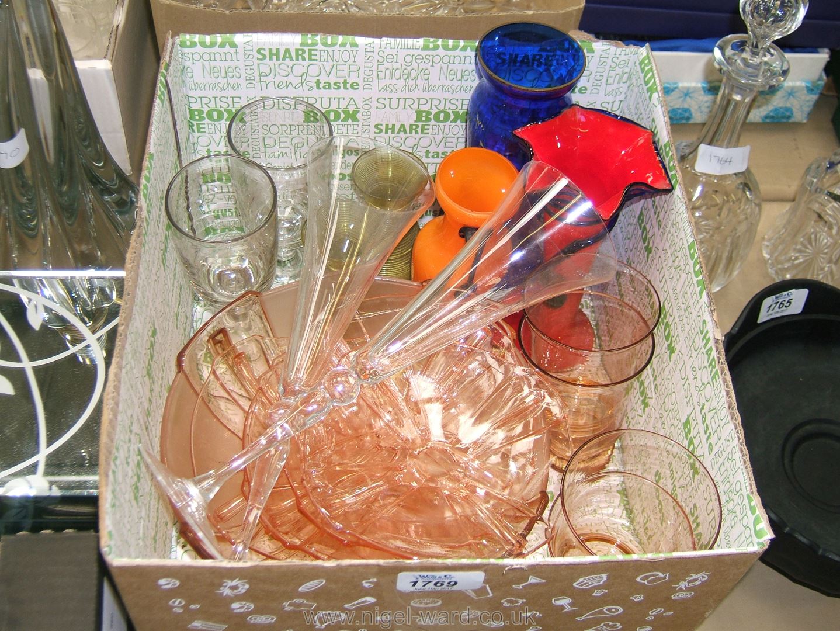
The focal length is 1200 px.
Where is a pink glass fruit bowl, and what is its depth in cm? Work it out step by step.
Pixel: (370, 447)
Edges: (168, 406), (548, 471)
Size in pixels = √((548 − 168)² + (471 − 406)²) = 386 px
Physical size ≈ 21.6 cm
Distance from the camera = focal length × physical size ÷ size in pixels = 1200 × 21.6 ÷ 386 = 67.2 cm
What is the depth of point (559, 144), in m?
0.756
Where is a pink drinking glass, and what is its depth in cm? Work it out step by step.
Pixel: (592, 351)
Edges: (554, 464), (621, 262)
Size in pixels = √((621 − 554)² + (464 − 262)²) = 213 px
Physical size ≈ 13.1 cm
Distance from the camera = focal length × physical size ÷ size in pixels = 1200 × 13.1 ÷ 213 = 73.8 cm
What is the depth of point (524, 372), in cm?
69.7
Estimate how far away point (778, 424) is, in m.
0.797
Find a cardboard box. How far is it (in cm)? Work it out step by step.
Pixel: (705, 84)
Edges: (662, 86), (822, 89)
Size in pixels = √((822 − 662)² + (89 − 86)²) = 160 px
Physical size ≈ 13.4 cm
Distance from the camera = focal length × physical size ÷ size in pixels = 1200 × 13.4 ÷ 160 = 100.5 cm
